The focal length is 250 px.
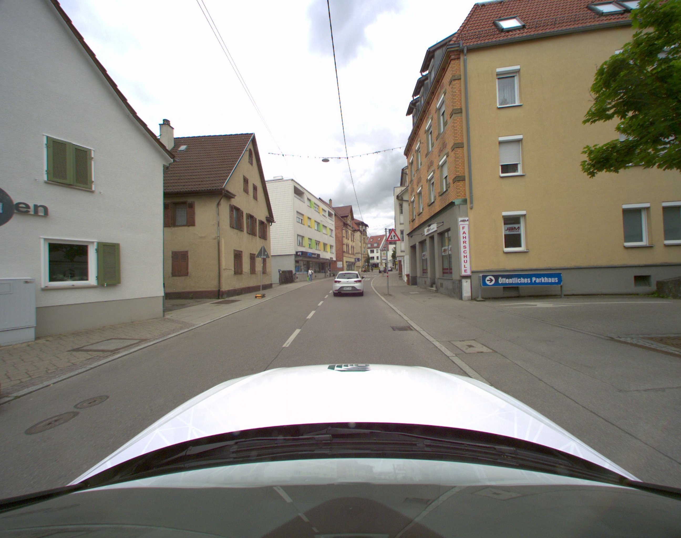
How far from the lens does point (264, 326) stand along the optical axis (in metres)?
7.03

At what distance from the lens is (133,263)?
307 inches

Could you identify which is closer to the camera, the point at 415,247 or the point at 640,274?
the point at 640,274

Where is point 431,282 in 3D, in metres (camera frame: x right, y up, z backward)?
(5.21, -0.90, -15.35)

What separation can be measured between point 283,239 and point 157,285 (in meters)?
24.1

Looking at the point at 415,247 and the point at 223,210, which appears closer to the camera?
the point at 223,210

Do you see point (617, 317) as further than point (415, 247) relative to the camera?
No

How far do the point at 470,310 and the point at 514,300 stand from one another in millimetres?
2656

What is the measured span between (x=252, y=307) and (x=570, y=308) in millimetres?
11409

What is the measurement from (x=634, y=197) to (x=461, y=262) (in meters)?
7.14

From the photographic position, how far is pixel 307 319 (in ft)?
25.3

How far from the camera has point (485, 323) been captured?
6595 millimetres

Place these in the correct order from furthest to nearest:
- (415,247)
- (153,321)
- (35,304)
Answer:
(415,247)
(153,321)
(35,304)

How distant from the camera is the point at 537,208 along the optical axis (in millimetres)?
10749

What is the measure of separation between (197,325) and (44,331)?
3221 mm

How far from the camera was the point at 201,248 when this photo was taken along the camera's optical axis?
1398 centimetres

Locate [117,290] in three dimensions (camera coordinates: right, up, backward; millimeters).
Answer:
(-6627, -648, -7424)

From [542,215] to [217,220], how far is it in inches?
617

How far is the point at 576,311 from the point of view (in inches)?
279

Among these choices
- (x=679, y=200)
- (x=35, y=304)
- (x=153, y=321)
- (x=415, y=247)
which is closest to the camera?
(x=35, y=304)

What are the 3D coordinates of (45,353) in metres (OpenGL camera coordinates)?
(-5.83, -1.65, -4.95)

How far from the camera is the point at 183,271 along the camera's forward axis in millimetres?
14007

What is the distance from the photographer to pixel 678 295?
9.30 m
